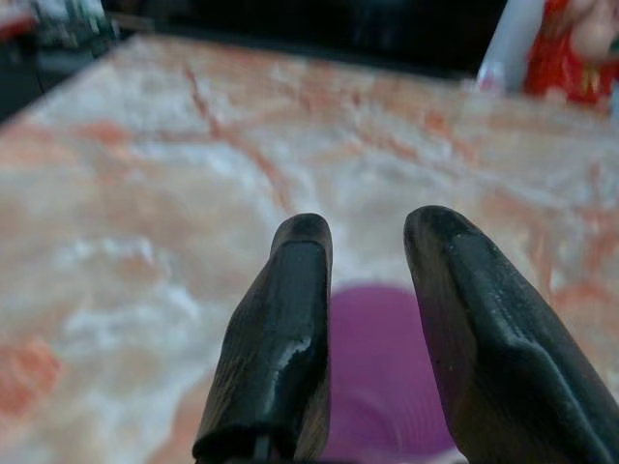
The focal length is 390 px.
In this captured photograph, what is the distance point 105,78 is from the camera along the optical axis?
0.512 m

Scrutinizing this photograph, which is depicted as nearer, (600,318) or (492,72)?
(600,318)

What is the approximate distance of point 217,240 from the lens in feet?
0.991

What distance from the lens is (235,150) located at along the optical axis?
412mm

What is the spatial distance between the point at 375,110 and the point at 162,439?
494mm

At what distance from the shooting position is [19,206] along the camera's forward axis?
30.0 centimetres

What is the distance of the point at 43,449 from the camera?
0.177m

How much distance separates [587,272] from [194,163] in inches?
14.77

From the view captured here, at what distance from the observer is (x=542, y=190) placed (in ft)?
1.478

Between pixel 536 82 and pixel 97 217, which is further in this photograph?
pixel 536 82

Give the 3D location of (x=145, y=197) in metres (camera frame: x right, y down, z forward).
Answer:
(-0.137, -0.025, 0.331)

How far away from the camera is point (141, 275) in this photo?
26.5 cm

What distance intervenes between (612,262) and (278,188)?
0.322 metres

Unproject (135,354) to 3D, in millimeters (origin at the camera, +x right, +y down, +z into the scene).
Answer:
(-96, 71, 220)

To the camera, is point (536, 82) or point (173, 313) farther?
point (536, 82)

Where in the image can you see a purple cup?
[381,367]

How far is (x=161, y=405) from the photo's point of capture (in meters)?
0.199

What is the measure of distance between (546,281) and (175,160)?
352 millimetres
